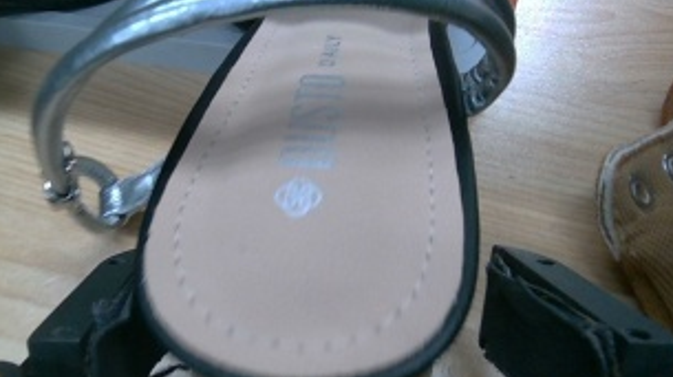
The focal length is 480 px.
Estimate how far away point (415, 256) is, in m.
0.069
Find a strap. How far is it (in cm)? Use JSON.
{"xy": [166, 9], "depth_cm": 7.1}
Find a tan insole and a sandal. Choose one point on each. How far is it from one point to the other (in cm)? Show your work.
Tan insole: at (303, 256), depth ≈ 7.0 cm
Sandal: at (303, 296), depth ≈ 6.7 cm
Difference across the image ≈ 0.5 cm
Depth difference = 7.0 - 6.7 = 0.3 cm
Distance = sqrt(difference across the image^2 + depth difference^2) = sqrt(0.5^2 + 0.3^2) = 0.6 cm
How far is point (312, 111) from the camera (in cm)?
8.9
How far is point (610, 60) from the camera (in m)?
0.161
